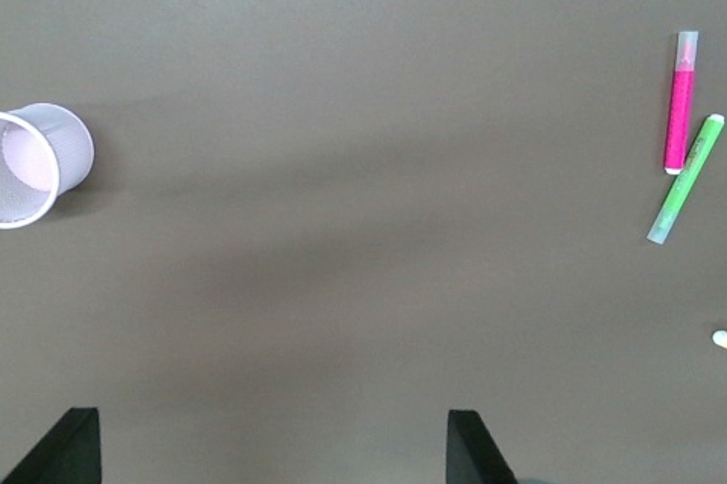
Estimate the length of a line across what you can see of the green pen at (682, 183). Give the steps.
True span ≈ 13.0 cm
Edge pixels: (653, 242), (717, 114)
Apparent span = √((717 - 653)² + (242 - 114)²) = 143 px
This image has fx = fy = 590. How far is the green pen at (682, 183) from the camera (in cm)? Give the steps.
Distance = focal length × true span / apparent span = 590 × 13.0 / 143 = 53.6 cm
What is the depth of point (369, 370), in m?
0.601
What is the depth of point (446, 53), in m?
0.523
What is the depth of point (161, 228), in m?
0.553
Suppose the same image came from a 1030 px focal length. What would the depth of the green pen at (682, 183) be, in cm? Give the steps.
Distance = focal length × true span / apparent span = 1030 × 13.0 / 143 = 93.6 cm
